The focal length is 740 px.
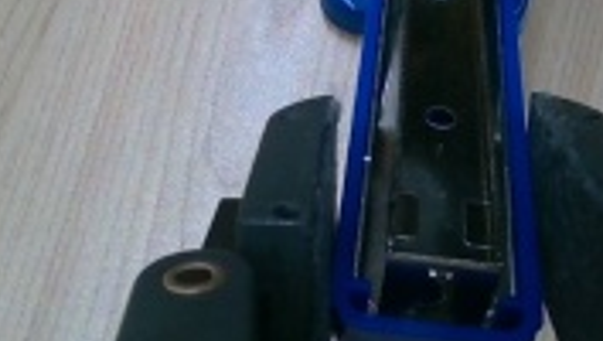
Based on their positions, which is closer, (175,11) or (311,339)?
(311,339)

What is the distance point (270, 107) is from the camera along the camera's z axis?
0.176 meters

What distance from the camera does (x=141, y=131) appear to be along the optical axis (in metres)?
0.177

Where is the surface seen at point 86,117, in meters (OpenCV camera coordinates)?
(-0.050, -0.013, 0.178)

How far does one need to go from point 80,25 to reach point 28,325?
0.071m

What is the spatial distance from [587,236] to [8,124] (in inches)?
5.68

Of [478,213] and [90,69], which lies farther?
[90,69]

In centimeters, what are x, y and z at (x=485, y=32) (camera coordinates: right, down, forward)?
(2.5, -1.9, 9.8)

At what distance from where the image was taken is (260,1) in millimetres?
182

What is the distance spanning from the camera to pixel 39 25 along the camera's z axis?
18.5cm

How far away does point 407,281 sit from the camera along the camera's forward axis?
7.7 centimetres

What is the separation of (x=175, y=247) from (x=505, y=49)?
9.8 centimetres

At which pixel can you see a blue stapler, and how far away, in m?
[434, 107], 0.089 m

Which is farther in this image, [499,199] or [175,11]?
[175,11]

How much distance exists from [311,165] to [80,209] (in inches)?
4.05

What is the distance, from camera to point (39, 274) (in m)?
0.171

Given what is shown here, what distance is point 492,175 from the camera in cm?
8.2

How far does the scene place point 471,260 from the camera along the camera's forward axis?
75 mm
